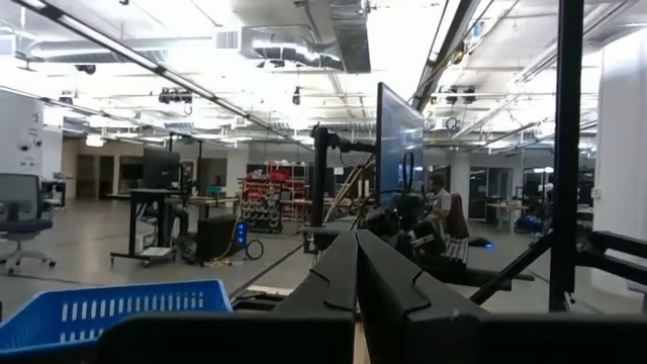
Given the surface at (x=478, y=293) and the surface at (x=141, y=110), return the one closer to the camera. the surface at (x=478, y=293)
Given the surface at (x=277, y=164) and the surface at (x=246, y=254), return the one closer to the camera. the surface at (x=246, y=254)
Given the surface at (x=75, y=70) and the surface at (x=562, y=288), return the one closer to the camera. the surface at (x=562, y=288)
